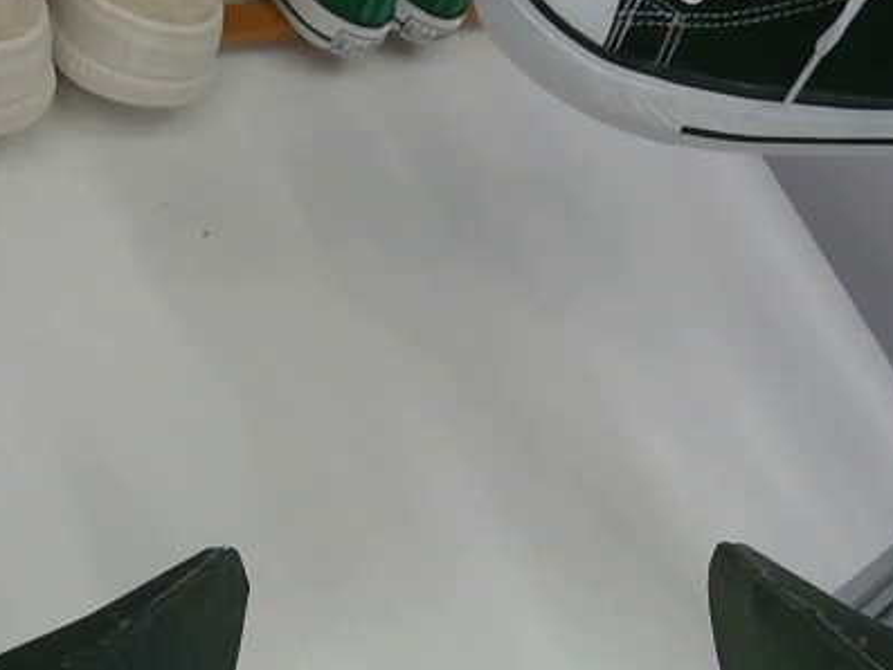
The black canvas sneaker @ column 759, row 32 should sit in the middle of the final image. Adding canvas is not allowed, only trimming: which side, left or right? Left
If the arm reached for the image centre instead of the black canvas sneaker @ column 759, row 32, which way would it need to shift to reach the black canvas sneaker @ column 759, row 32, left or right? Right
